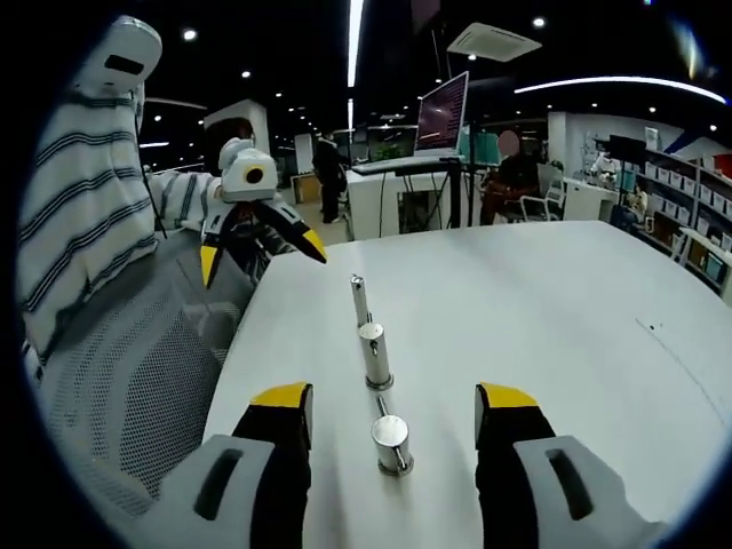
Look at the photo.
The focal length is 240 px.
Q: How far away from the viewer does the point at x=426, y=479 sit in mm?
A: Close to 127 mm.
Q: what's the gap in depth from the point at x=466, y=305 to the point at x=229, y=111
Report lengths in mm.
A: Around 2814 mm, I think.
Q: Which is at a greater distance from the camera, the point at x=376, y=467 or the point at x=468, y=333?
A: The farther one is the point at x=468, y=333.
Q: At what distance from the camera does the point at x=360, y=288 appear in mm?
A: It's 257 mm away.
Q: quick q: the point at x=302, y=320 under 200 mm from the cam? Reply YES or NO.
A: NO
